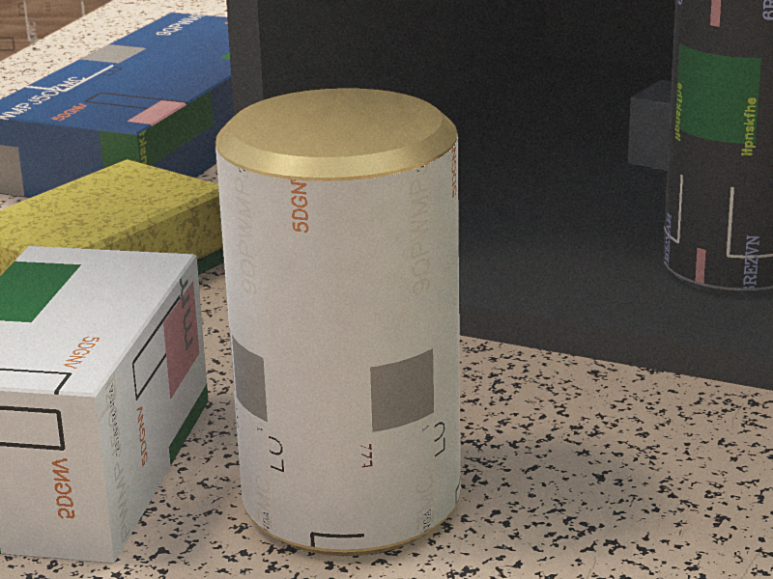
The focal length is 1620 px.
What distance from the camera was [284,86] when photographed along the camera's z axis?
60.4cm

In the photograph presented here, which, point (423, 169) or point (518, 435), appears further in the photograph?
point (518, 435)

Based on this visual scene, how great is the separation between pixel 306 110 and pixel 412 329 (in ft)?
0.224

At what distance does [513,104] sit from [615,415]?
0.953 ft

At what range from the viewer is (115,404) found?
46.0cm

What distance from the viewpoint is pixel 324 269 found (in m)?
0.426

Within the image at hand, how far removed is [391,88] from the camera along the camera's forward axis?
694 millimetres

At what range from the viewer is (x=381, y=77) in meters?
0.682

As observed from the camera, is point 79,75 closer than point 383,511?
No

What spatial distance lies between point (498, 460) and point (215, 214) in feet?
0.624

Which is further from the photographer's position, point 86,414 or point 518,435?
point 518,435

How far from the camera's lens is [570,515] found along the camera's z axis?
484 mm

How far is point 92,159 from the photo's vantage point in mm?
710

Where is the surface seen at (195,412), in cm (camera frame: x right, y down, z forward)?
(-6.3, 4.1, 53.9)

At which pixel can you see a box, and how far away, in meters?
(122, 107), 0.728 meters

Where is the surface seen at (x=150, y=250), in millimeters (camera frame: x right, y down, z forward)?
(-91, -15, 624)

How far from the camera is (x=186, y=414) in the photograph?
529 millimetres

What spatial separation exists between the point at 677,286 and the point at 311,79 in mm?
160
